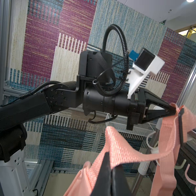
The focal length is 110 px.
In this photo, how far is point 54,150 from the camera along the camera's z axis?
0.747 m

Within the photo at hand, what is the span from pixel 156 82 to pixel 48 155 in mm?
815

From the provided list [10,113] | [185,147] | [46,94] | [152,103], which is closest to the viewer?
[152,103]

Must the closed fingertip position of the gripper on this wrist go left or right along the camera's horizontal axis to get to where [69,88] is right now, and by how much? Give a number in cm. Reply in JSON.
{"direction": "left", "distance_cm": 8.1}

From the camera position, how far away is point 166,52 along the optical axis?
60.4 cm

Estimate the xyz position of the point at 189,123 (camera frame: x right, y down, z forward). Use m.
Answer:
(0.205, 0.052, 0.224)

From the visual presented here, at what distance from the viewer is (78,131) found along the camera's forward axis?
718 millimetres

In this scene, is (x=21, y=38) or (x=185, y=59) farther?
(x=185, y=59)

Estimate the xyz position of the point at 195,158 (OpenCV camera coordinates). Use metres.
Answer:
(0.519, 0.299, 0.529)

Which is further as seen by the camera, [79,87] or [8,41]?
[8,41]

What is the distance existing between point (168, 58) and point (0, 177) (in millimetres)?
870

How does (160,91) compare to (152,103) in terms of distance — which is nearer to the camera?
(152,103)

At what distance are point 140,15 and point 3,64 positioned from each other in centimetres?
68.7

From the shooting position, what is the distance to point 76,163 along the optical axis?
0.793 metres

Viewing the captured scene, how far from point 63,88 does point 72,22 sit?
1.322 ft

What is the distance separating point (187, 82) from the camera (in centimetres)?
66.1

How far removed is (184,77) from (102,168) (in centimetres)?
83.4

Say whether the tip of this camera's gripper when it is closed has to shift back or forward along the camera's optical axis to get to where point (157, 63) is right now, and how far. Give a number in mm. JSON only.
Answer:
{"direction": "forward", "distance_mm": 103}

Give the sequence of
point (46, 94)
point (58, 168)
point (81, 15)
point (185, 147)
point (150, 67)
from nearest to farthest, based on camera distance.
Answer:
point (150, 67), point (46, 94), point (81, 15), point (185, 147), point (58, 168)

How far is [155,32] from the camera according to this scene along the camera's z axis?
567mm

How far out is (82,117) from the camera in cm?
69.2

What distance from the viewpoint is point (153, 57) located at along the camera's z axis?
7.78 inches

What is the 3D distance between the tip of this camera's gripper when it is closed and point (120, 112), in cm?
17.0

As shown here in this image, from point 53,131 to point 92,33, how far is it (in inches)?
22.05

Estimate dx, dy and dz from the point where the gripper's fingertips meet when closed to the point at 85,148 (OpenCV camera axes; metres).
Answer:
(-0.093, 0.271, 0.669)

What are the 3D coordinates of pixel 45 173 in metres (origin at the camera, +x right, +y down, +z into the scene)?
(-0.300, 0.408, 0.680)

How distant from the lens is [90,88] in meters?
0.269
